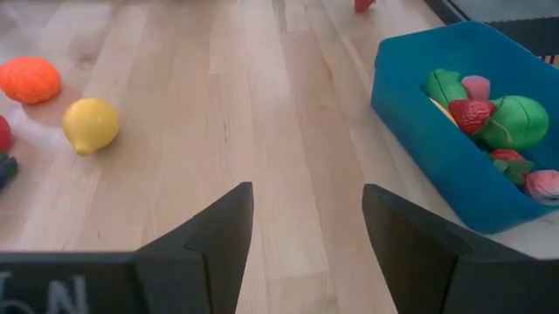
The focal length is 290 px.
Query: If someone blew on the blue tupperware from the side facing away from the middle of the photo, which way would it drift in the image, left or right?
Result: Left.
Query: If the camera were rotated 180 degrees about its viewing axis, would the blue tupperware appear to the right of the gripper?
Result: No.
